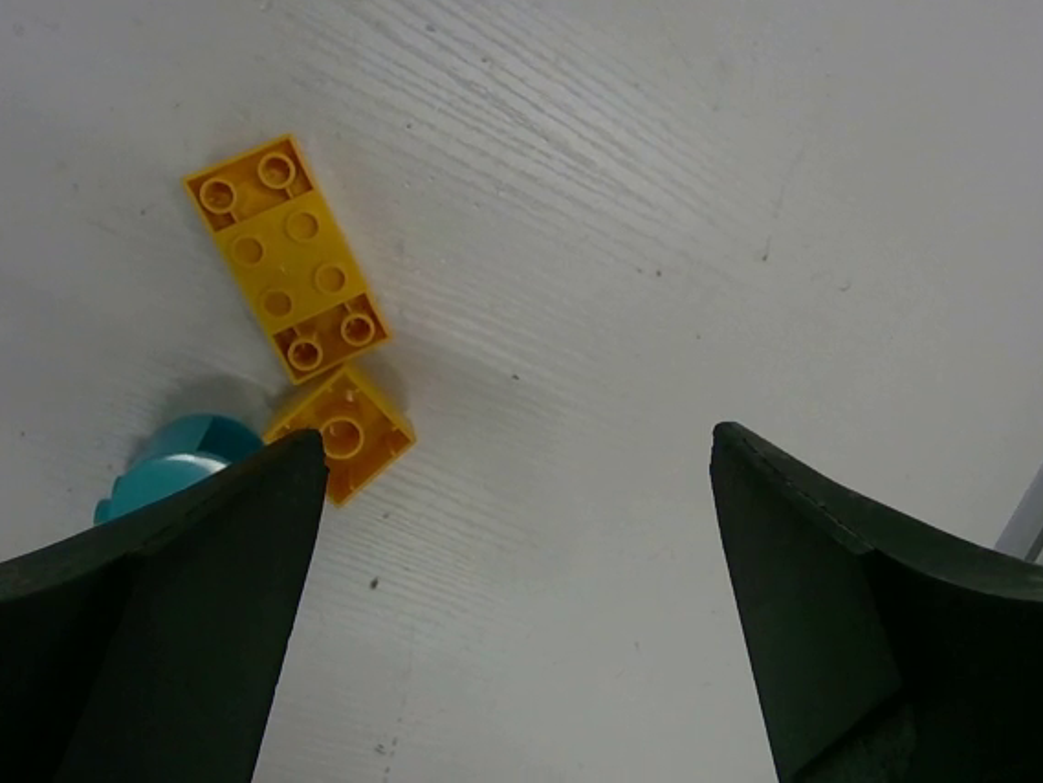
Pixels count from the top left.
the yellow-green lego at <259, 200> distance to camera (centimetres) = 19.6
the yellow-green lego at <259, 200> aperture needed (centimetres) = 3.1
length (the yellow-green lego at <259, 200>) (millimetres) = 62
